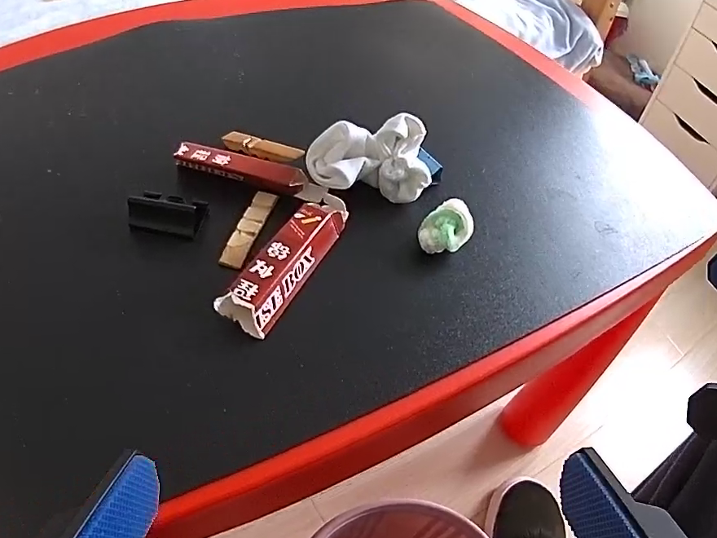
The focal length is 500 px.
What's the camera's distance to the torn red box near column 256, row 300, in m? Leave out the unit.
0.217
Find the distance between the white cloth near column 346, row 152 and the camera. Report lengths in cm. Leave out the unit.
26.7
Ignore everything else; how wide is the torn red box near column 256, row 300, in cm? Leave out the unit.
2.6
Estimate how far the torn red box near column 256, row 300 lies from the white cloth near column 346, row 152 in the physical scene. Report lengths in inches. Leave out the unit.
4.1
